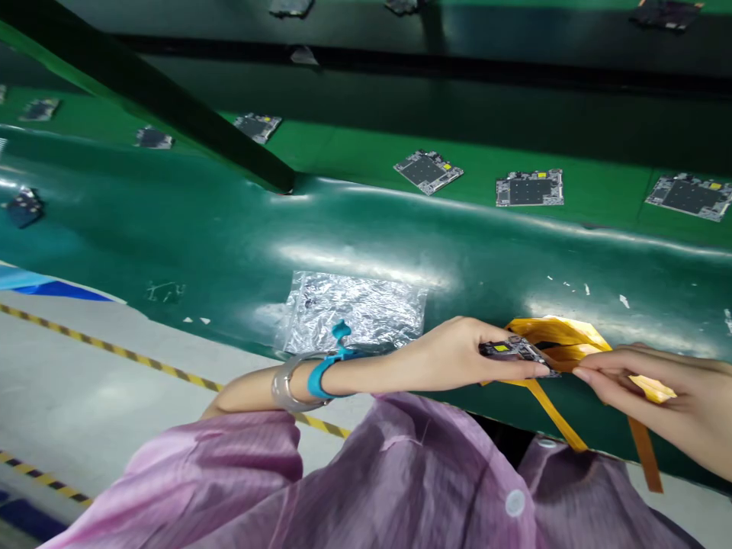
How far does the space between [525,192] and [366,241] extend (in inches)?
9.70

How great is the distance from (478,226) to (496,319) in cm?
16.5

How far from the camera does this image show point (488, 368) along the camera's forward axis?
16.8 cm

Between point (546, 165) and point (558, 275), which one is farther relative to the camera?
point (546, 165)

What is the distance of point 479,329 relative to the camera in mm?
178

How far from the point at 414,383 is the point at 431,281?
0.561ft

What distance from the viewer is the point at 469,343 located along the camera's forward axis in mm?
178

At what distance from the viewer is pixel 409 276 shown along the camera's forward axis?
32.9 centimetres

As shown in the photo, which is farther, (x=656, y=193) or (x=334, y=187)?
(x=334, y=187)

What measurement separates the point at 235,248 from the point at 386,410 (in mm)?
414

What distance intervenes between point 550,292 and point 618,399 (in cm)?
16.4

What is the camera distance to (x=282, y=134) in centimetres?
49.1

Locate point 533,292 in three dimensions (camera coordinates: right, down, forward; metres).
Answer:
(0.202, 0.030, 0.251)

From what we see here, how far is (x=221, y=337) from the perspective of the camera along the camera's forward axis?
0.461m

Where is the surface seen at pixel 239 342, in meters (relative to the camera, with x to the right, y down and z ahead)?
(-0.174, 0.133, 0.443)

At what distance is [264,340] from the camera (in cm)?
42.0

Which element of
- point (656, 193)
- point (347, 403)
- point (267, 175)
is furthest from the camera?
point (347, 403)

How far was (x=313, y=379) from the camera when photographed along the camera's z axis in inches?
9.48

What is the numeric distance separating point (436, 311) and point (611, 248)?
0.245 m

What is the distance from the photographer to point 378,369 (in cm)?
20.3

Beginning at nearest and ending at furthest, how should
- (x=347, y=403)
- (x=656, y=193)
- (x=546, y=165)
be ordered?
1. (x=656, y=193)
2. (x=546, y=165)
3. (x=347, y=403)

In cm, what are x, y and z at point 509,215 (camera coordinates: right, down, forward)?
(18.4, -10.7, 27.7)

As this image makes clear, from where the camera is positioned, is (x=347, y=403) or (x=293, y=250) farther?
(x=347, y=403)
